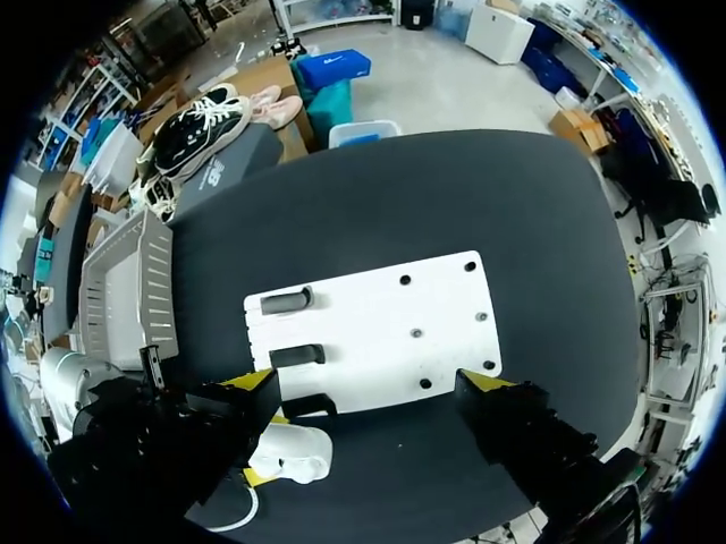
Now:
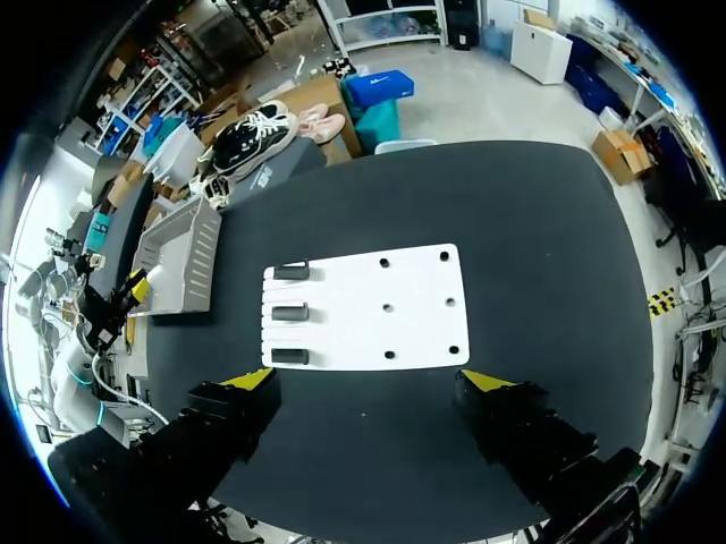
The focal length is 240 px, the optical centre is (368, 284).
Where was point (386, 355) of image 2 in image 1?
[421, 384]
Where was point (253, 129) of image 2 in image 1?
[200, 118]
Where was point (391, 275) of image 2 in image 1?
[414, 294]
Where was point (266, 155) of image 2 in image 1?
[215, 148]
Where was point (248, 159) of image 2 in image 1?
[196, 153]
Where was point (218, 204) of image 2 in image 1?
[163, 211]
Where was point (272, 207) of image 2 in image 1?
[238, 214]
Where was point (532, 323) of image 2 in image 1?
[550, 324]
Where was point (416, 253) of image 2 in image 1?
[438, 265]
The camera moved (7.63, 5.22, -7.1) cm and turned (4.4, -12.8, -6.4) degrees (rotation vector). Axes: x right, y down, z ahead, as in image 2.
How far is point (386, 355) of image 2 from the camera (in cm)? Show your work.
In image 1: (421, 384)
Lens distortion: too large to triangulate
Depth by eye ~ 29.4 cm
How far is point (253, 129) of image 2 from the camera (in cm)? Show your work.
In image 1: (200, 118)
Lens distortion: too large to triangulate
Depth by eye ~ 55.8 cm
